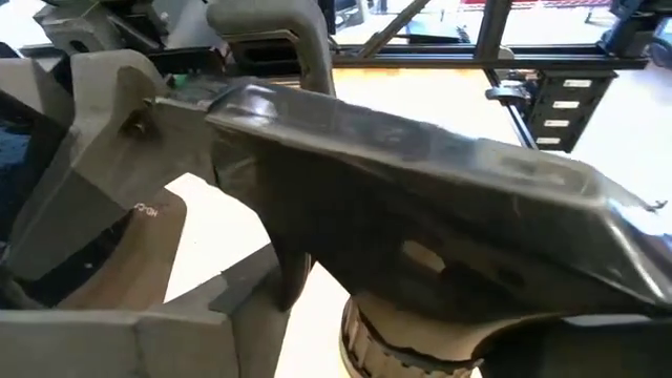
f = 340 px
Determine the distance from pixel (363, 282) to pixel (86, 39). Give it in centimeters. 14.2
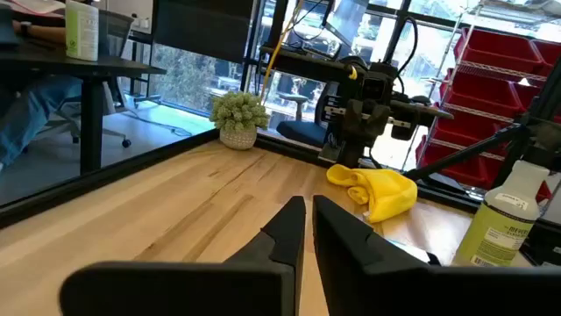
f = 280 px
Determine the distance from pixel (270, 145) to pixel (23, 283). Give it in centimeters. 62.7
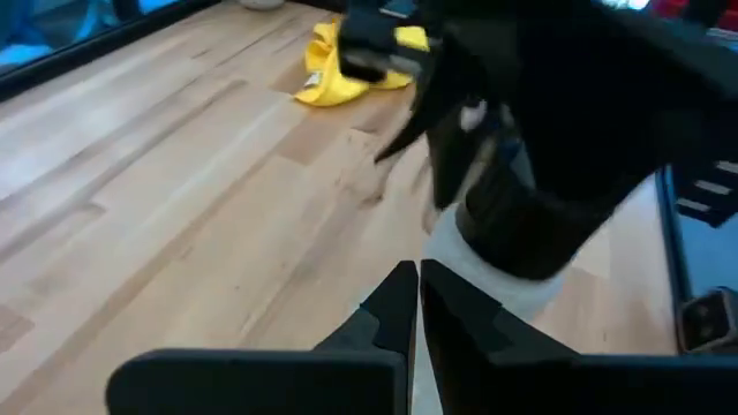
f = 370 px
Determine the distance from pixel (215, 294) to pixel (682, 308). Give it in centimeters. 40.2
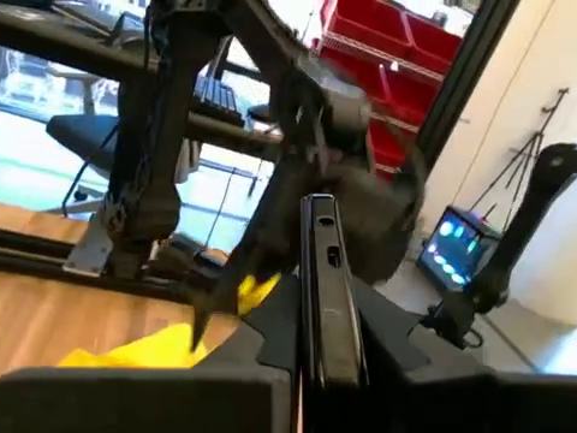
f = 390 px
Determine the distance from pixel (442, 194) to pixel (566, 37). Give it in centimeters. 127.7
